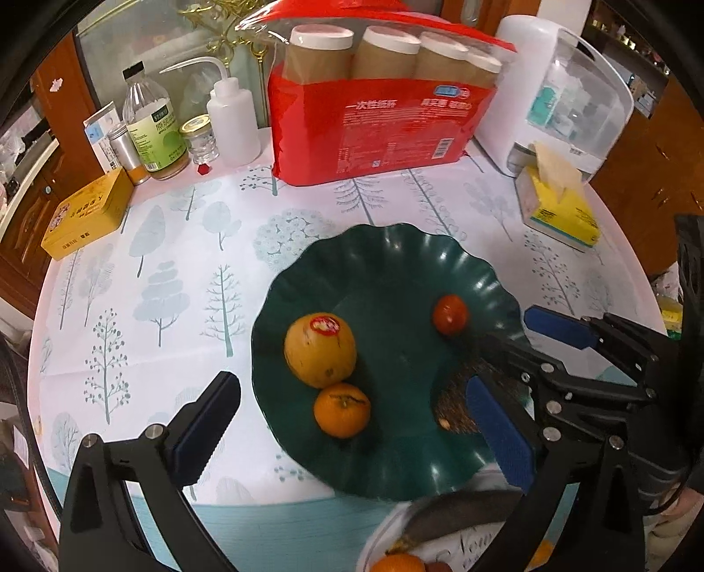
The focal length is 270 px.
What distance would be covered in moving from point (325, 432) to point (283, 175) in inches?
11.05

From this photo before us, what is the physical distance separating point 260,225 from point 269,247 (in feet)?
0.117

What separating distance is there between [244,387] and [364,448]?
11.0 cm

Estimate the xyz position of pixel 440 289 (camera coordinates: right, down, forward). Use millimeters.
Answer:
(87, -9, 251)

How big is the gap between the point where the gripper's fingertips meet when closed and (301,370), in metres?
0.055

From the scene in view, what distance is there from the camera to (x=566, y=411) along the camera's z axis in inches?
2.87

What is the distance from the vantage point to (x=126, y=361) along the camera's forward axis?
20.1cm

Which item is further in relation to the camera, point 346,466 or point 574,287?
point 574,287

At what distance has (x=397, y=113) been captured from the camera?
0.235 meters

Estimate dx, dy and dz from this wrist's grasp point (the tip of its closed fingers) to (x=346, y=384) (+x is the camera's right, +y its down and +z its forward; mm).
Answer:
(-3, 27, 57)

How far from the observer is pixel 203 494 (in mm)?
160

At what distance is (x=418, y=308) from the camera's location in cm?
24.1

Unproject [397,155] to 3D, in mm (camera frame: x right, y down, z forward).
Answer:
(59, -179, 304)

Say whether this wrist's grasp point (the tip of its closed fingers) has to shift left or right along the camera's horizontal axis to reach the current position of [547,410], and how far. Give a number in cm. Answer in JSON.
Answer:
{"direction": "right", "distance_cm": 7.7}

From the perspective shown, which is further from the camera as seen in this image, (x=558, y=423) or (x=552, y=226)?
(x=552, y=226)

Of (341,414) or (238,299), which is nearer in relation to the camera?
(341,414)

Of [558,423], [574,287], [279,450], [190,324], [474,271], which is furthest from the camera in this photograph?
[574,287]

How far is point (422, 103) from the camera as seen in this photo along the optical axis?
0.231 meters

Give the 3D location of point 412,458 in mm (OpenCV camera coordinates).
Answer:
(48, 125, 182)

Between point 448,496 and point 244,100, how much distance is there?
46.7 centimetres

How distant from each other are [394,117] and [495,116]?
0.695 feet

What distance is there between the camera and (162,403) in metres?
0.190

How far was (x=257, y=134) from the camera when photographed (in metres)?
0.314

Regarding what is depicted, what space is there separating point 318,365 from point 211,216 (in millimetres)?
233

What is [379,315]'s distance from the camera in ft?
0.776

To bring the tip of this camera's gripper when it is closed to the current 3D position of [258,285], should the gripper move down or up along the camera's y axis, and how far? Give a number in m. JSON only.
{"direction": "up", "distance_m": 0.047}

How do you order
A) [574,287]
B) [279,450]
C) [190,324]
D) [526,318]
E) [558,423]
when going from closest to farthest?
1. [558,423]
2. [526,318]
3. [279,450]
4. [190,324]
5. [574,287]
